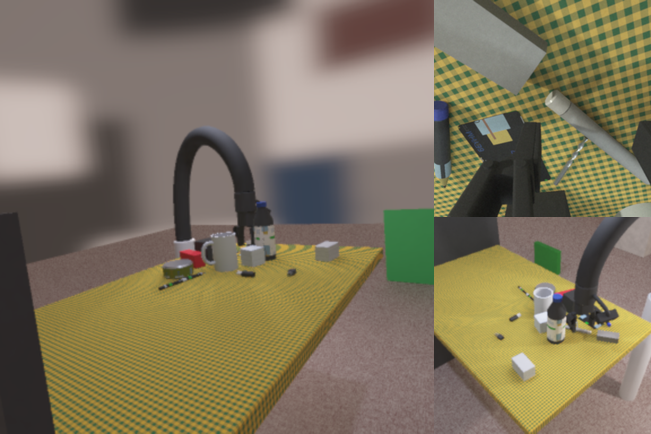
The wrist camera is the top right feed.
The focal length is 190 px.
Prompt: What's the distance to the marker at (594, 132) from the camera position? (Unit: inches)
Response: Its depth is about 5.3 inches.

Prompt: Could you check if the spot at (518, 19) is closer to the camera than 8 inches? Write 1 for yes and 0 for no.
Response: 1

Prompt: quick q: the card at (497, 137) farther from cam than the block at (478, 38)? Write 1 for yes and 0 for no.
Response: 1

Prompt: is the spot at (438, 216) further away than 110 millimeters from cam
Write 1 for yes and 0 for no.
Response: 1

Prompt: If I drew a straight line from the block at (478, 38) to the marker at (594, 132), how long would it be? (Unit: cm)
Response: It's about 9.6 centimeters.

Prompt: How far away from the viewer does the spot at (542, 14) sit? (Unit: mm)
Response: Its depth is about 105 millimeters.

